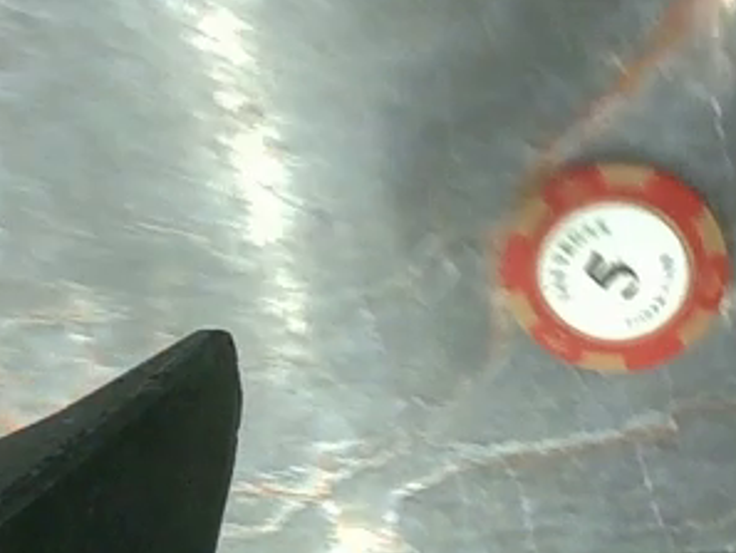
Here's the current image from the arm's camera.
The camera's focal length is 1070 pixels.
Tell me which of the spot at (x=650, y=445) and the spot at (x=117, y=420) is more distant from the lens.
the spot at (x=650, y=445)
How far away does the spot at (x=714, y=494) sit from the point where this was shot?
20.3 centimetres
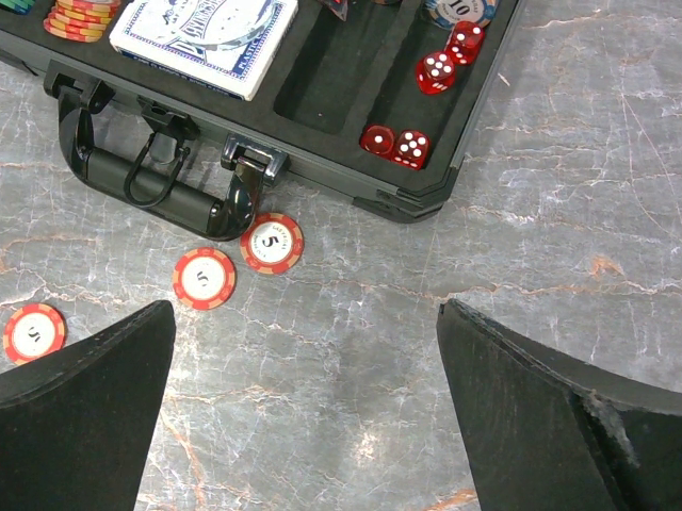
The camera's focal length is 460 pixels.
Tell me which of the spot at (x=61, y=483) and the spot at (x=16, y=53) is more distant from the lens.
the spot at (x=16, y=53)
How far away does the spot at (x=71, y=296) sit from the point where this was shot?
28.3 centimetres
